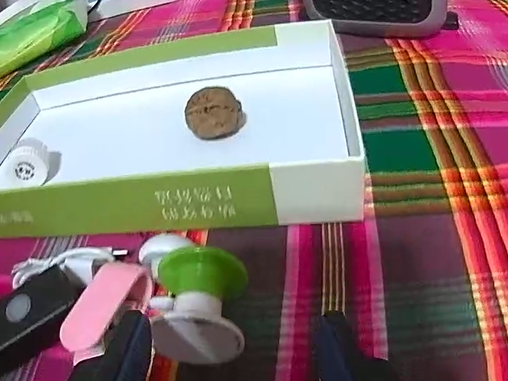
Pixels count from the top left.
In camera coordinates, the pink clip at x=117, y=285 has a depth of 6 inches.
Looking through the camera, the brown wrinkled walnut at x=214, y=114 is about 9 inches away.
